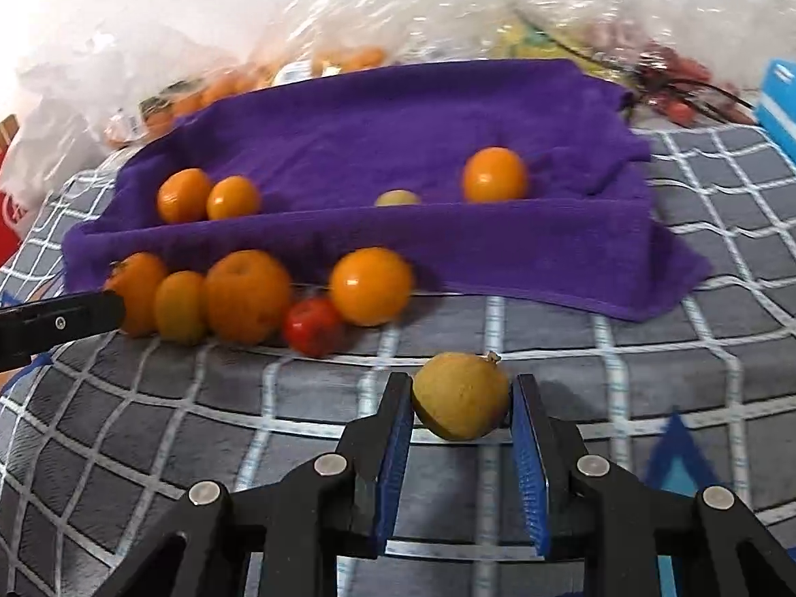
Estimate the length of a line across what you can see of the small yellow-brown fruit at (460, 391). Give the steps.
Actual span ≈ 2.5 cm
Opposite edges: (460, 352), (460, 441)
Apparent span = 441 − 352 = 89 px
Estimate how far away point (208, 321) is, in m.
0.162
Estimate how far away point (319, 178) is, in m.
0.257
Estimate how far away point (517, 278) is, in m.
0.172
